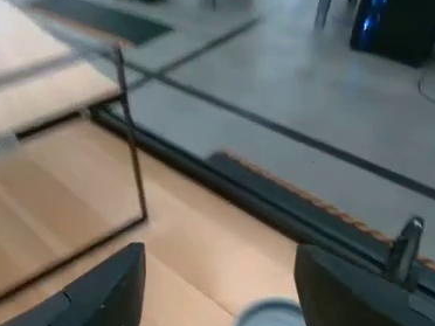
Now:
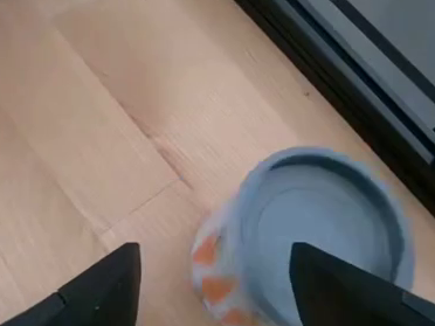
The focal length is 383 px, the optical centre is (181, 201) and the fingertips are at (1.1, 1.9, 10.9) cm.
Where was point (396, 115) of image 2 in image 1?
[351, 251]
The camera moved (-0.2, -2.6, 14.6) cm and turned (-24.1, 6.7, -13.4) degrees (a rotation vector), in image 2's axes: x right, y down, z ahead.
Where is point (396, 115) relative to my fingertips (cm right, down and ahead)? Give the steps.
Same point in image 1: (351, 251)
Lens distortion: small
Without the rotation = (351, 251) rotated by (24.1, -6.7, 13.4) degrees = (305, 122)
Shift in x = 305 - 396 = -91 px
Pixels from centre = 305 - 181 = 124 px
Depth = (focal length · move right - pixels from centre · move ahead) / shift = (383 · (-0.2) - 124 · 14.6) / (-91) = (-76.6 - 1810.4) / (-91) = -1887 / (-91) = 20.7 cm
Right of the camera = (x - centre x) · depth / focal length = (396 - 181) · 20.7 / 383 = 11.6 cm
Down from the camera = (y - centre y) · depth / focal length = (115 - 201) · 20.7 / 383 = -4.6 cm
Offset = (right, down, depth) - fingertips = (11.6, -4.6, 20.7) - (1.1, 1.9, 10.9) = (10.5, -6.5, 9.8) cm
Between the fingers? no
